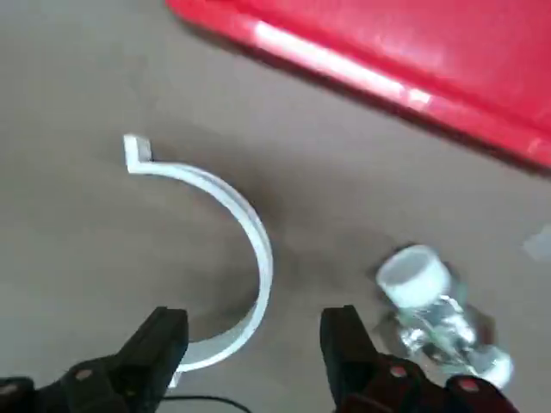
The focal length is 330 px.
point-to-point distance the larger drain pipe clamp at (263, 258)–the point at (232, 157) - 0.074m
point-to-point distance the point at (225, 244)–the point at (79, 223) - 0.116m
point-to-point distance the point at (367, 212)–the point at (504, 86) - 0.117m
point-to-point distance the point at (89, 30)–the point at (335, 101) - 0.168m
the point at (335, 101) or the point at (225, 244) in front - the point at (335, 101)
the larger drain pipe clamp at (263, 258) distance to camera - 0.226m
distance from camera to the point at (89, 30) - 0.218m
